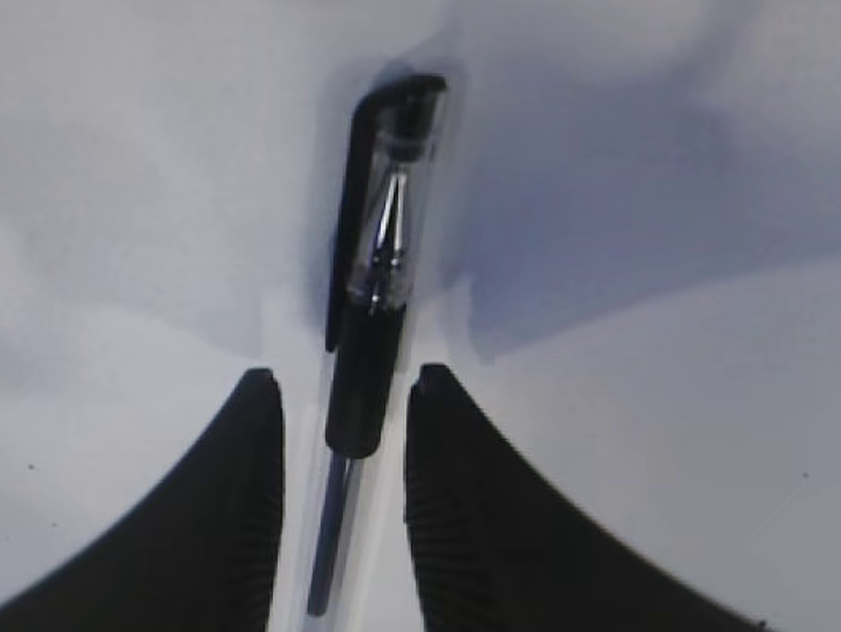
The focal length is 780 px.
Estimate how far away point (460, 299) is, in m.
0.131
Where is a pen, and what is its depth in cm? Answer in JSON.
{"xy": [397, 119], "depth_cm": 11.1}
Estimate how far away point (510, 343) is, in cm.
13.3
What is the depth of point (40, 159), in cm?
13.4
